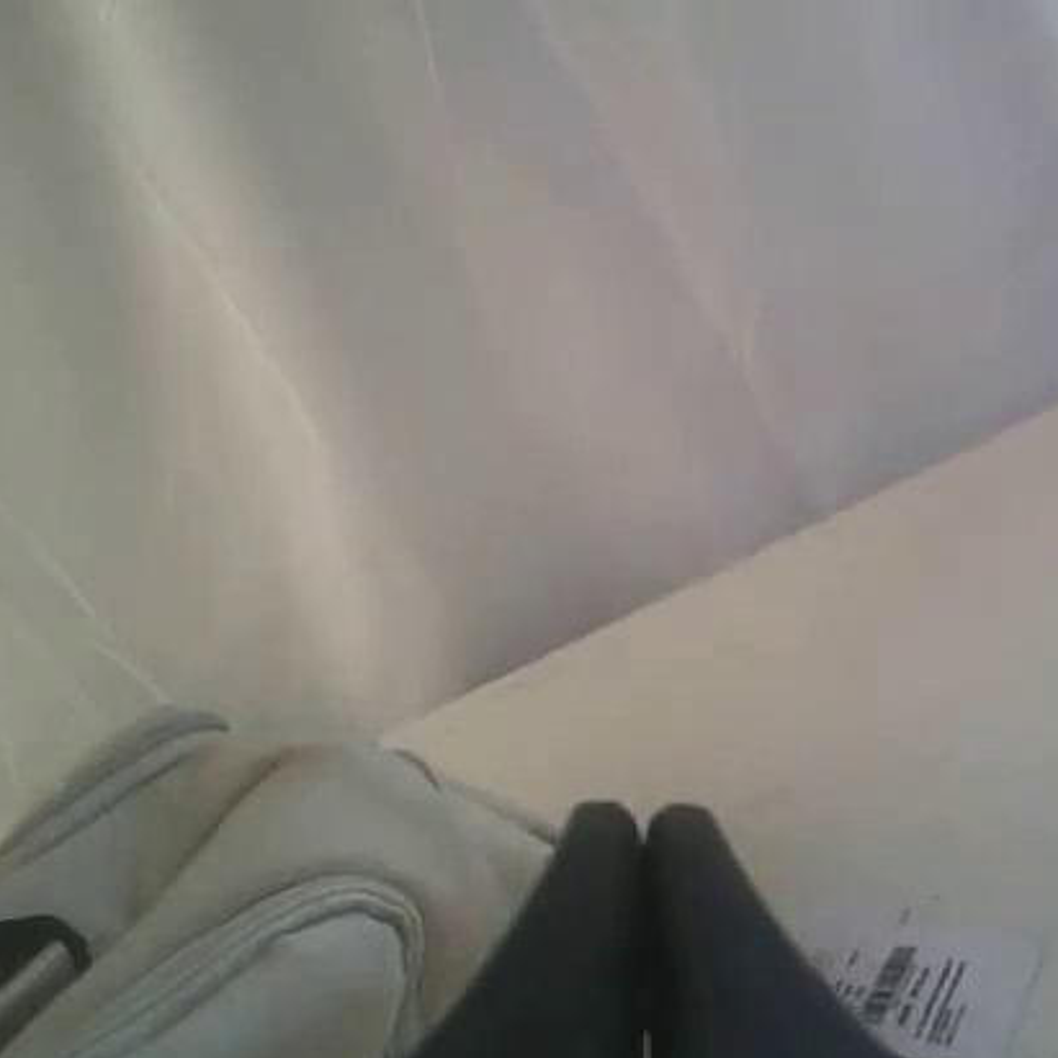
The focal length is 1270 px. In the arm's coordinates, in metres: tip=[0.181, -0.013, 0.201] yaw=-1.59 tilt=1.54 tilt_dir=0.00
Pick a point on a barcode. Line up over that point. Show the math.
Barcode: pixel (886, 979)
Spot straight below the gripper: below the image
Offset right in the image ≈ -0.023 m
Offset up in the image ≈ 0.225 m
Image right, in the arm's axes = (cos(yaw), sin(yaw)) = (cos(-1.59), sin(-1.59)) = (-0.019, -1.000)
Image up, in the arm's axes = (-sin(yaw), cos(yaw)) = (1.000, -0.019)
Move = offset right * image right + offset up * image up = -0.023 * (-0.019, -1.000) + 0.225 * (1.000, -0.019) = (0.225, 0.019) m
New position = tip + move = (0.181, -0.013) + (0.225, 0.019) = (0.406, 0.006) m
Length of the move = sqrt(0.225^2 + 0.019^2) = 0.226 m
Lined up already (within 0.02 m)? 0.226 >= 0.02, so no
